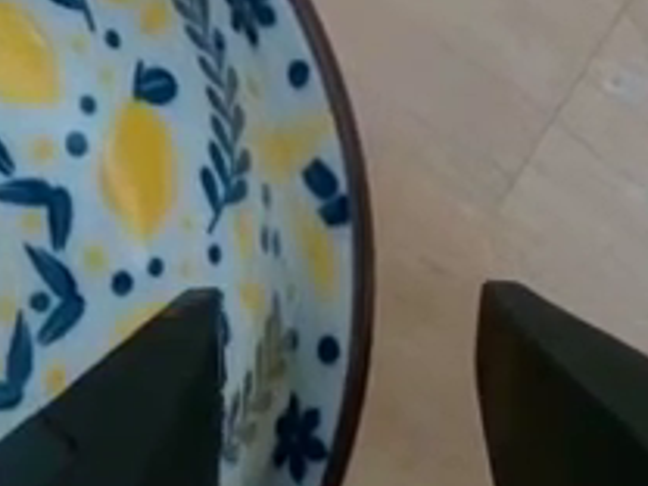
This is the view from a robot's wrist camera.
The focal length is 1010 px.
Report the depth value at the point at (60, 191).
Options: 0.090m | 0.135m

0.135m

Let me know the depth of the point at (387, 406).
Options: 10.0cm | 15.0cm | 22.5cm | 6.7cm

15.0cm

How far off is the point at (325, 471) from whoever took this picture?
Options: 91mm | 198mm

91mm

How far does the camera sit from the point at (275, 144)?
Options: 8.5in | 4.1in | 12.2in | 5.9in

4.1in

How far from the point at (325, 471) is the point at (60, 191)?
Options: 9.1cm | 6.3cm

6.3cm

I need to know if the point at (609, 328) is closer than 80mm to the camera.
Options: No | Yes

No

